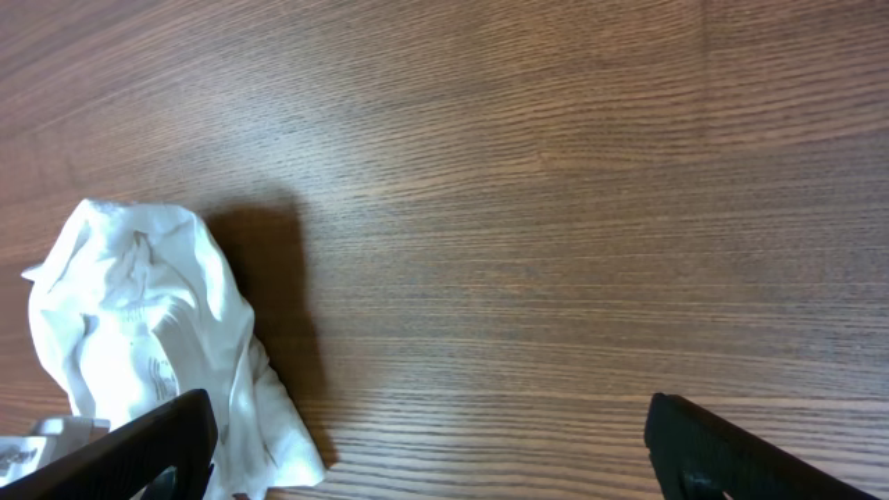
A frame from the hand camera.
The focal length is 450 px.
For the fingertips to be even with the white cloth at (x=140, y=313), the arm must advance 13.6 centimetres.
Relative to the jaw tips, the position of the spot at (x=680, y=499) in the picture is lower.
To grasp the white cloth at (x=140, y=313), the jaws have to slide left.
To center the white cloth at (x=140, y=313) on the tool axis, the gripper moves 16.5 centimetres to the left and 6.3 centimetres down.
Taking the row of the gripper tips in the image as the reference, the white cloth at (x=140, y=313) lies above it.
